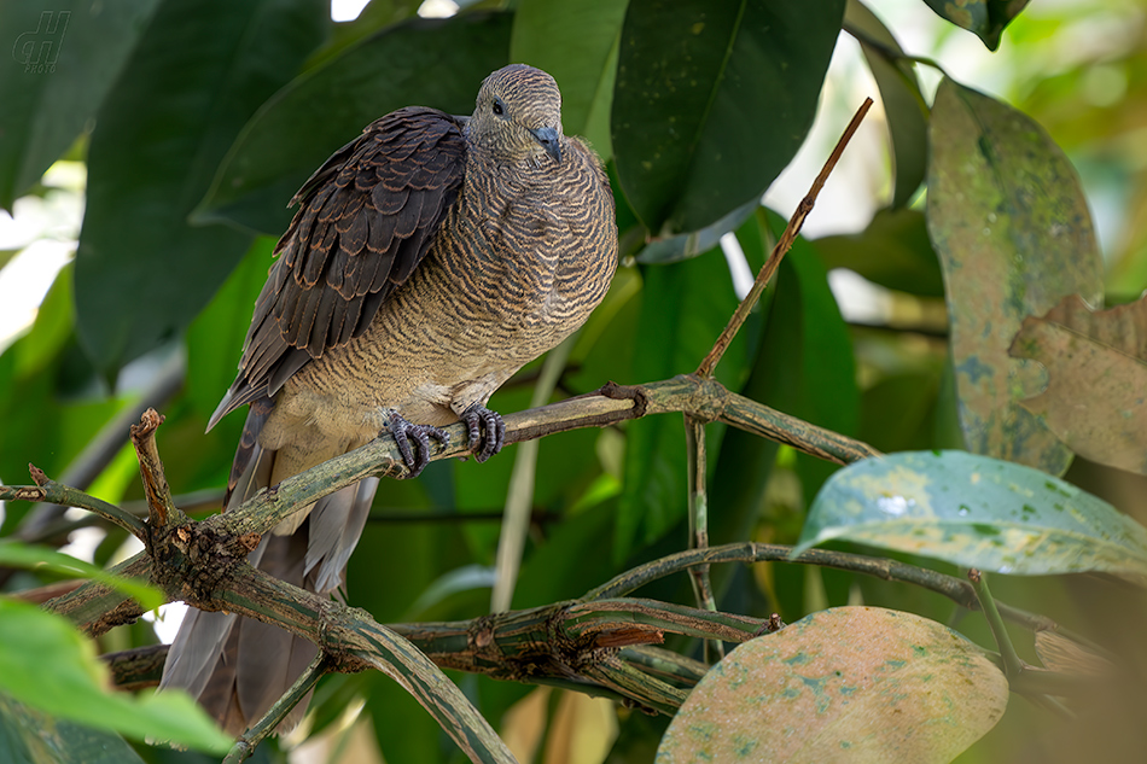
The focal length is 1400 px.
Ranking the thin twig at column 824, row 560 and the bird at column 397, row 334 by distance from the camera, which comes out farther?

The bird

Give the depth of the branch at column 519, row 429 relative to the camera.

58.2 centimeters

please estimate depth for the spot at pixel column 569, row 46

69.1 centimeters

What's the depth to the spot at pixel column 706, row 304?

82.0 centimeters

